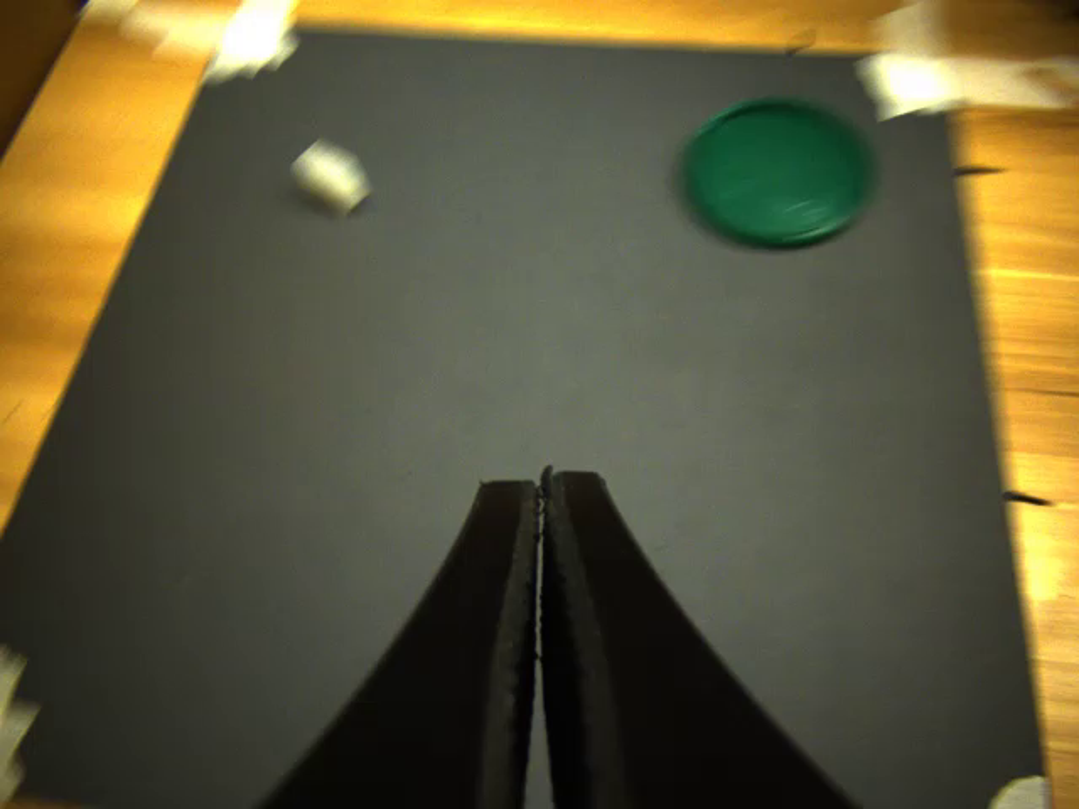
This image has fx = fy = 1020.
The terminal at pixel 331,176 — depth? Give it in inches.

Roughly 19.0 in from the viewpoint.

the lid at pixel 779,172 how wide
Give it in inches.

3.4 in or so.

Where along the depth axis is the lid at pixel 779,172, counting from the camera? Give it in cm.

I'd say 46.6 cm.

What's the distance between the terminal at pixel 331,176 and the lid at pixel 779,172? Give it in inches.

Looks like 8.2 in.

